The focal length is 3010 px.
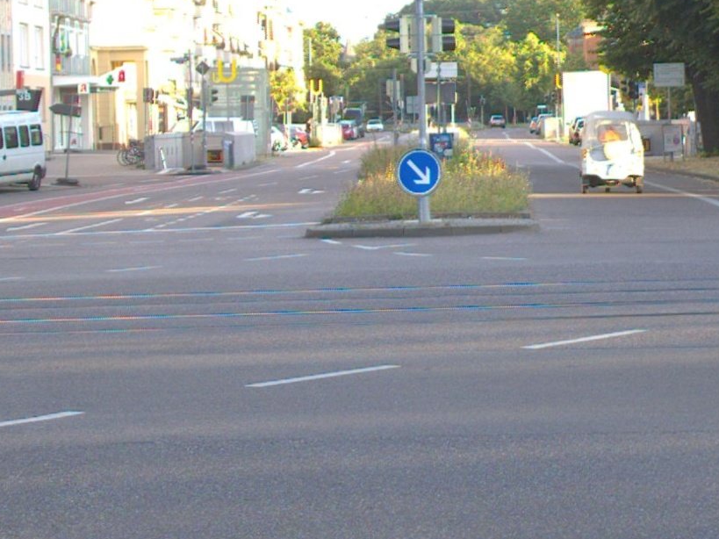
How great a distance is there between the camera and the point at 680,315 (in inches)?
890

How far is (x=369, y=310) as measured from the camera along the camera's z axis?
24245 mm

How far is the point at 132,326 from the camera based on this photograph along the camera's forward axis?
75.8ft

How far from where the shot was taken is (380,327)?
72.9 ft

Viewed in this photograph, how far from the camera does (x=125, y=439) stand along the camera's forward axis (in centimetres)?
1518

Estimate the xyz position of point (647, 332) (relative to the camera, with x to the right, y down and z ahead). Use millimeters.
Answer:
(1994, 434, 20824)

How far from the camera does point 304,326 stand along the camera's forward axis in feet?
73.6

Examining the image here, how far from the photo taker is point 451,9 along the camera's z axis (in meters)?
46.0

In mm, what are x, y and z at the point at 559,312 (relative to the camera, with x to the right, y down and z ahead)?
(1556, 328, 23343)

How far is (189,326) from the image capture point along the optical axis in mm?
22882

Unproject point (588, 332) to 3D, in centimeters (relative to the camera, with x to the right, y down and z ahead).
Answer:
(160, 44, 2100)

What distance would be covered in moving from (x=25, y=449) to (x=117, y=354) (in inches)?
205

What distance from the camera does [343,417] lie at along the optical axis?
15.9 metres
